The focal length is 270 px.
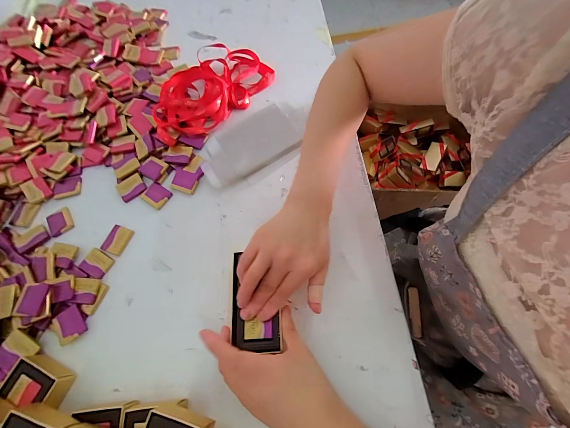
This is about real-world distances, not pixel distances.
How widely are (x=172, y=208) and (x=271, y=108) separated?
0.227 meters

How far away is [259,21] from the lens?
1.980ft

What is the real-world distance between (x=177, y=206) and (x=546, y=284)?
408 millimetres

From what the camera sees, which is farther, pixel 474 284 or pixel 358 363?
pixel 358 363

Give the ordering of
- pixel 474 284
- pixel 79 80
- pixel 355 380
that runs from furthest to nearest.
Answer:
1. pixel 79 80
2. pixel 355 380
3. pixel 474 284

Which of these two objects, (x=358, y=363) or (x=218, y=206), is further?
(x=218, y=206)

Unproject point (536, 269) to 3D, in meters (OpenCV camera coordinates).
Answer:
(0.184, 0.040, 0.194)

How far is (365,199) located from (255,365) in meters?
0.253

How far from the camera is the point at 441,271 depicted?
12.18 inches

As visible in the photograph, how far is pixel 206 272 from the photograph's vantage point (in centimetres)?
35.6

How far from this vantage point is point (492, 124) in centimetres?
20.5

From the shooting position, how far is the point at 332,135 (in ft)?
1.076

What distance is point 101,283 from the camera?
35.5 centimetres

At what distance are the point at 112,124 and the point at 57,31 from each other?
32.5 centimetres

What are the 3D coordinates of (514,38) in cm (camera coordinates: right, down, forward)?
(15.7, -12.0, 18.2)

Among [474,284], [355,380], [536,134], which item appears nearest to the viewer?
[536,134]

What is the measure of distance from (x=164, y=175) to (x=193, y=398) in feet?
0.996

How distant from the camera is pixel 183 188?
0.402 metres

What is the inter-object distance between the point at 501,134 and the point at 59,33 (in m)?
0.805

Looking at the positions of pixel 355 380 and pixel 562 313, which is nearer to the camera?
pixel 562 313

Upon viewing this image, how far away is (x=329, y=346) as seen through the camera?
1.006ft

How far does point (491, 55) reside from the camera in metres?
0.199

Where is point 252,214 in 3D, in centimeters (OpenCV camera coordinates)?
(-4.6, 0.1, 38.1)
